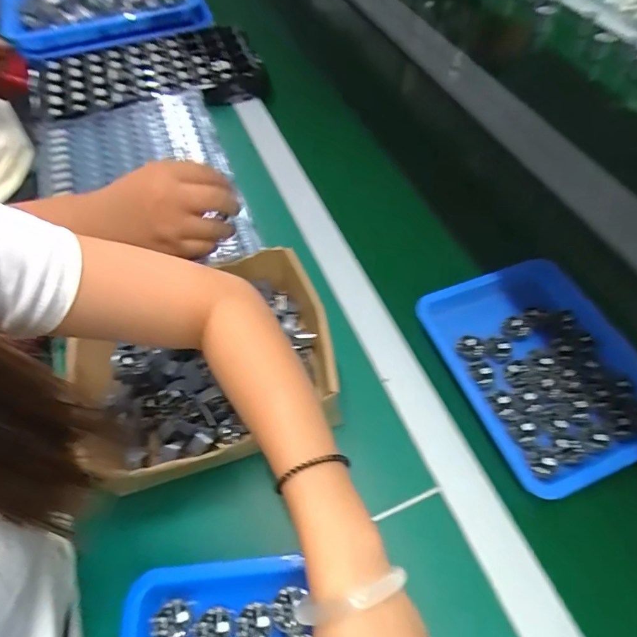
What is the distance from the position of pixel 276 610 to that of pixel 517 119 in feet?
2.32

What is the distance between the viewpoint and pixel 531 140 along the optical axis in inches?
25.21

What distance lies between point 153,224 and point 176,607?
1.034 feet

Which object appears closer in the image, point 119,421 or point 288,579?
point 288,579

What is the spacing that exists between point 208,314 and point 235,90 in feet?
1.81

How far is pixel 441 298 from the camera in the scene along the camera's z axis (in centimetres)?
46.3

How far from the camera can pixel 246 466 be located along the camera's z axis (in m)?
0.38

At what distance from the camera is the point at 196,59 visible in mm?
717

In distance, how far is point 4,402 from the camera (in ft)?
0.67

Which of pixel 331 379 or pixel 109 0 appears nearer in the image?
pixel 331 379

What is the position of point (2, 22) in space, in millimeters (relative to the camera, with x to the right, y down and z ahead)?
(-520, -488, 729)

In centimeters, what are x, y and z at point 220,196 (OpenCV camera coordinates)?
(-9.5, -12.0, 42.5)

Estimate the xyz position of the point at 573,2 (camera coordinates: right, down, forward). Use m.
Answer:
(0.522, -0.647, 0.872)

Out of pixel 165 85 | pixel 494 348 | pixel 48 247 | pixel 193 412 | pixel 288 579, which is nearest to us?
pixel 48 247

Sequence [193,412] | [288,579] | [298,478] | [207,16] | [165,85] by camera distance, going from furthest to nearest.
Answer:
[207,16] > [165,85] > [193,412] > [288,579] > [298,478]

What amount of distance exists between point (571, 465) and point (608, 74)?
2.598ft

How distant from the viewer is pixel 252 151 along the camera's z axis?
614 mm

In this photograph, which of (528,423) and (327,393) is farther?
(528,423)

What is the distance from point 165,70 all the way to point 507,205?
0.76 m

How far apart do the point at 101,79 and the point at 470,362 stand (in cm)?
70.2

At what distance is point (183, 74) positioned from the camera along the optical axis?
0.70m

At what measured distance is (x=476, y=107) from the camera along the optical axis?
68.1 cm

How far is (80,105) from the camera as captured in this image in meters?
0.65
